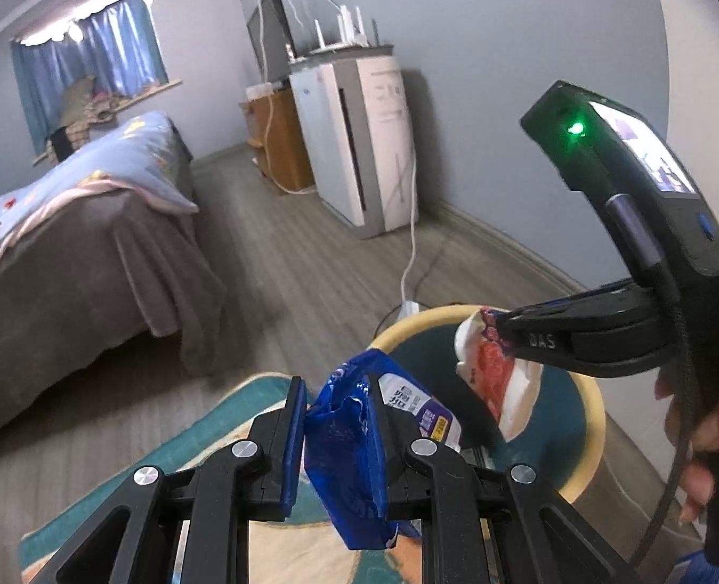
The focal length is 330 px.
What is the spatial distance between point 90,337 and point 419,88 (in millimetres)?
1109

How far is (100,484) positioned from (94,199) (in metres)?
0.626

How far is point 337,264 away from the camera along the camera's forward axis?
97.2 cm

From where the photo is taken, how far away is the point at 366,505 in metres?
0.109

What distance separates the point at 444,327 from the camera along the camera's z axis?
37.1cm

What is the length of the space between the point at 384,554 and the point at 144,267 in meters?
0.622

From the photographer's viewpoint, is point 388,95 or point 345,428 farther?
point 388,95

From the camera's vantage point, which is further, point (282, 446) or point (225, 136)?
point (225, 136)

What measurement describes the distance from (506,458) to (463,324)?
0.907ft

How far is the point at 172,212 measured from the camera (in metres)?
0.628

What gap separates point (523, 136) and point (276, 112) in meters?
1.070

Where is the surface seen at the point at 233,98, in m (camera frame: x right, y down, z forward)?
(-1.114, -1.789, 2.463)

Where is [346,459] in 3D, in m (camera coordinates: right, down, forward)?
(-0.004, 0.061, 0.109)

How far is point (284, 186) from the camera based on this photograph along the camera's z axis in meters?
1.501

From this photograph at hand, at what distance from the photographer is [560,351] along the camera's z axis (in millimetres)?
93

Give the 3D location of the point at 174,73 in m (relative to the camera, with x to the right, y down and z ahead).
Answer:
(-1.579, -1.971, 2.081)

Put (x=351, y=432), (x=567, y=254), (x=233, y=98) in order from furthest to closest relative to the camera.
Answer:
1. (x=233, y=98)
2. (x=567, y=254)
3. (x=351, y=432)

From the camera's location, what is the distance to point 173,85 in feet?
7.023

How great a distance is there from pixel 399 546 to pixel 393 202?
953mm

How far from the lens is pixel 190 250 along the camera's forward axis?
0.714 meters

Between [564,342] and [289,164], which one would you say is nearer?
[564,342]

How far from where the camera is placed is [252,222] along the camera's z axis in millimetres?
1313

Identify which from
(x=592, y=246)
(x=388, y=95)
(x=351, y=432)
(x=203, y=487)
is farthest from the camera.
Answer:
(x=388, y=95)
